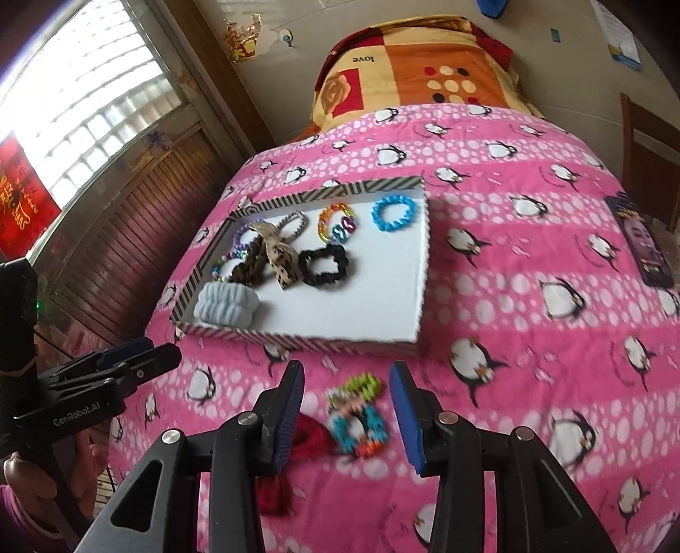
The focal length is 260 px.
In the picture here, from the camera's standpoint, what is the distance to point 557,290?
195mm

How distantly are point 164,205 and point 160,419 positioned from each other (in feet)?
1.726

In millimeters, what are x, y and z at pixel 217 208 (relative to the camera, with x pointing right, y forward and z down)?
(-277, 508, -208)

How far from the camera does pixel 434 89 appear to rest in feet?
1.341

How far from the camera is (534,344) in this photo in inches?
7.12

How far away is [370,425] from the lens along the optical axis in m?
0.191

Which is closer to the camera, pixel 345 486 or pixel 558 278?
pixel 345 486

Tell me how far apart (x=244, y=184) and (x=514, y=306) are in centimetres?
56.0

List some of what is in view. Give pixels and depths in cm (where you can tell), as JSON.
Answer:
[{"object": "multicoloured bead bracelet", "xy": [357, 415]}, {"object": "black scrunchie", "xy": [323, 266], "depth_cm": 30.9}, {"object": "dark phone", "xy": [642, 243]}, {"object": "striped tray", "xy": [419, 294]}, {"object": "red scrunchie", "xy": [308, 434], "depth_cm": 19.8}, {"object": "pink penguin blanket", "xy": [531, 298], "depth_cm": 20.4}]

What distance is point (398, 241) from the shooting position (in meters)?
0.293

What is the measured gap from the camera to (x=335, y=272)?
0.931ft

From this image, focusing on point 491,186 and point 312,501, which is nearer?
point 312,501

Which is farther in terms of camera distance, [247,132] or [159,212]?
[247,132]

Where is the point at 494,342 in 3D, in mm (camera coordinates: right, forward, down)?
(131, 196, 35)

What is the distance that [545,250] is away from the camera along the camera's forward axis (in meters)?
0.221

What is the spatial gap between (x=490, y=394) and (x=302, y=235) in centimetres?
30.2

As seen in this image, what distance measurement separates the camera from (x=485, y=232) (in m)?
0.262

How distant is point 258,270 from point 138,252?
0.406 meters
